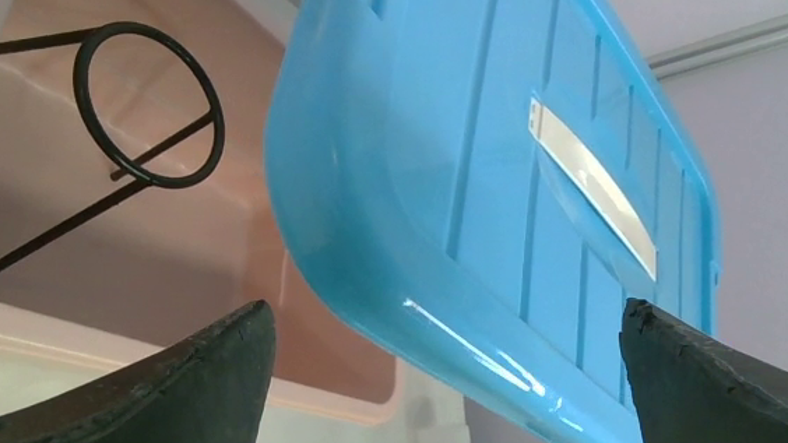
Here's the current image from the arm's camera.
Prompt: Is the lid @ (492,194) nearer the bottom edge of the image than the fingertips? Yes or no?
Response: No

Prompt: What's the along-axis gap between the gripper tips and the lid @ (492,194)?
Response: 6.0cm

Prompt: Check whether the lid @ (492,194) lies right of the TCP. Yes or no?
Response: Yes

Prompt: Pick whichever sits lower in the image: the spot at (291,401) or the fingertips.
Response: The spot at (291,401)

